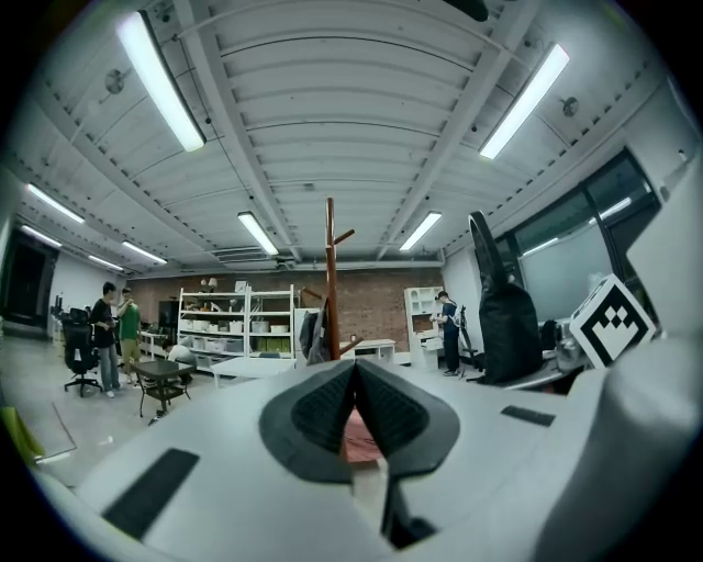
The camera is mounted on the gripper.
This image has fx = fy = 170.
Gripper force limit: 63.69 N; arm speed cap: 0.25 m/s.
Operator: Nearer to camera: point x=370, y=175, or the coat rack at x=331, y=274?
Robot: The coat rack at x=331, y=274.
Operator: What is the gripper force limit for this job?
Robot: 63.69 N
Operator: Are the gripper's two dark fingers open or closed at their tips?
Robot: The fingers are closed, with their tips touching.
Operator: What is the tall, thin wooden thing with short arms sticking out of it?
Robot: A coat rack
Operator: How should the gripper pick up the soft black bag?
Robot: By its strap, lifting gently
